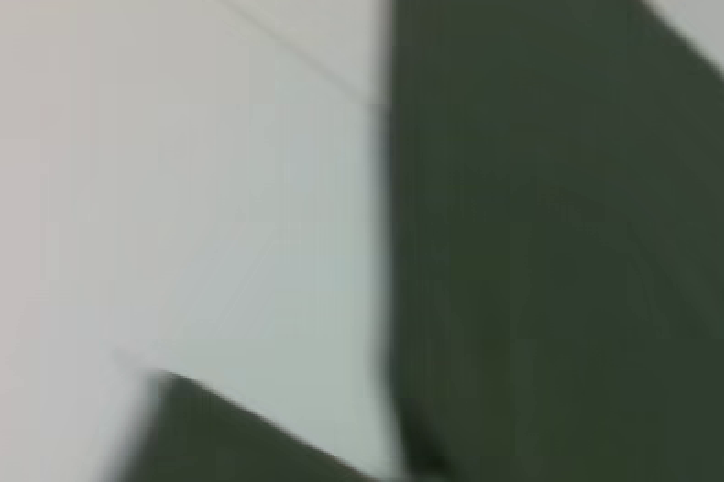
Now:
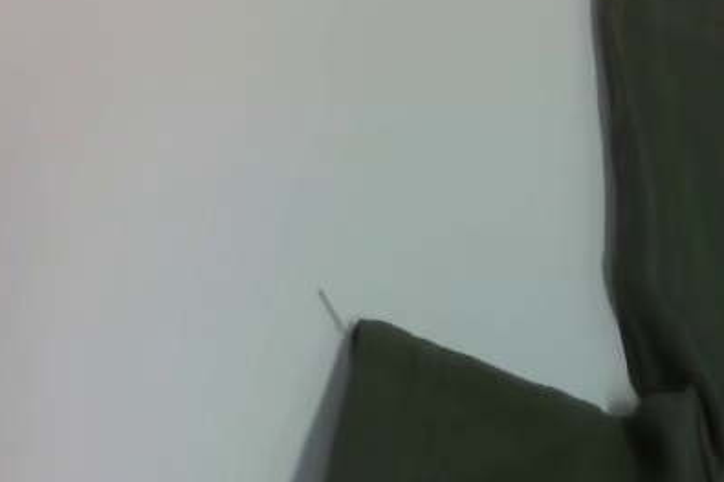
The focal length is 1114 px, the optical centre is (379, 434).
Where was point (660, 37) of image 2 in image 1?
[444, 166]
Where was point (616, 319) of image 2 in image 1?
[387, 406]
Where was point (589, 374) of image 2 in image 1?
[359, 452]
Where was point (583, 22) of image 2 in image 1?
[379, 146]
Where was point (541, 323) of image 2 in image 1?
[321, 404]
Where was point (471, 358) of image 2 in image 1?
[257, 429]
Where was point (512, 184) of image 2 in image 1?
[305, 280]
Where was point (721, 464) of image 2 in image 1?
out of view
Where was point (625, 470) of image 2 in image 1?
out of view
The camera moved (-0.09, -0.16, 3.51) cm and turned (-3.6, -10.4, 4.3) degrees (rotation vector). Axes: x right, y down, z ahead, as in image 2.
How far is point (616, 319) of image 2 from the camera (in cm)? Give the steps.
In image 1: (387, 406)
Lens distortion: small
Corrected for the turn = (387, 406) rotated by (3.6, 10.4, -4.3) degrees = (587, 326)
Disparity in x = 587 - 616 = -29 px
Pixels from centre = 587 - 379 = 208 px
Depth = (focal length * move right - pixels from centre * move ahead) / disparity = (1114 * (-0.09) - 208 * 3.51) / (-29) = (-100.26 - 730.08) / (-29) = -830.34 / (-29) = 28.6 cm
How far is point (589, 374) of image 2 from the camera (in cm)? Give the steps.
In image 1: (359, 452)
Lens distortion: small
Corrected for the turn = (359, 452) rotated by (3.6, 10.4, -4.3) degrees = (562, 375)
Disparity in x = 562 - 589 = -27 px
Pixels from centre = 562 - 379 = 183 px
Depth = (focal length * move right - pixels from centre * move ahead) / disparity = (1114 * (-0.09) - 183 * 3.51) / (-27) = (-100.26 - 642.33) / (-27) = -742.59 / (-27) = 27.5 cm
